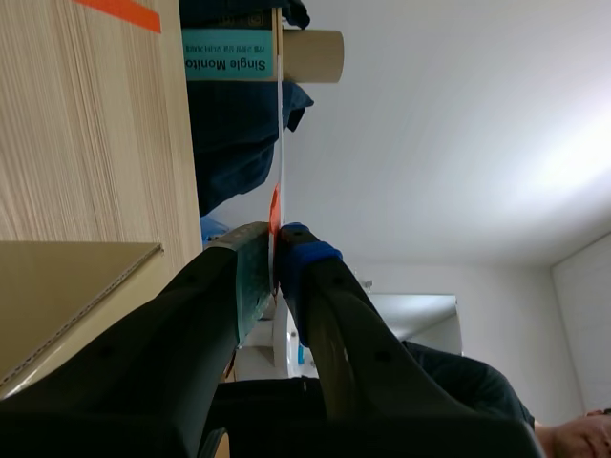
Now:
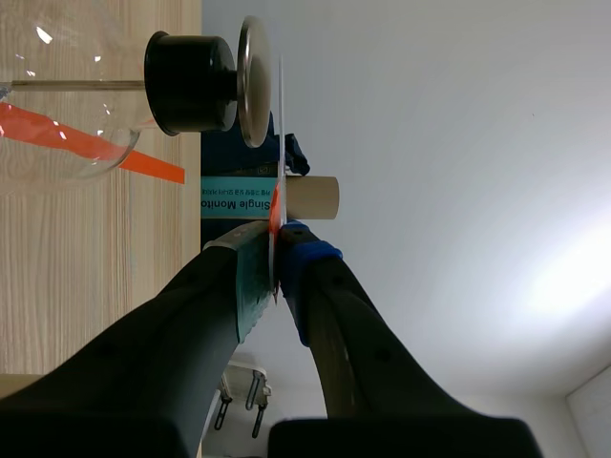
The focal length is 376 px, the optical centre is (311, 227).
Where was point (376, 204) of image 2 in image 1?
[384, 72]
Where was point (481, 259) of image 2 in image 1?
[492, 134]
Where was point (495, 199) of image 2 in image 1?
[516, 66]
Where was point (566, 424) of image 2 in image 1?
[547, 291]
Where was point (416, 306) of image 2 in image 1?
[419, 184]
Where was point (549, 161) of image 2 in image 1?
[589, 17]
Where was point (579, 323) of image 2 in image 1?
[580, 202]
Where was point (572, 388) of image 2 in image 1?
[559, 262]
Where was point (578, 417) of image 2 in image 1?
[559, 286]
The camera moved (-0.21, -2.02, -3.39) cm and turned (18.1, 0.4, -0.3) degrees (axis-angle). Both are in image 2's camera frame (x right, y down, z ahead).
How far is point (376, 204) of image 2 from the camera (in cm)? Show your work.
In image 1: (384, 72)
Lens distortion: small
Without the rotation = (384, 72) rotated by (-18.1, -0.4, 0.3) degrees = (377, 199)
Disparity in y = 199 − 204 = -5 px, too small to triangulate
Depth by eye ≈ 135.9 cm
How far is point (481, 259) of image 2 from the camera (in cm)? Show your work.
In image 1: (492, 134)
Lens distortion: small
Without the rotation = (492, 134) rotated by (-18.1, -0.4, 0.3) degrees = (484, 256)
Disparity in x = 484 − 481 = 3 px, too small to triangulate
Depth by eye ≈ 153.3 cm
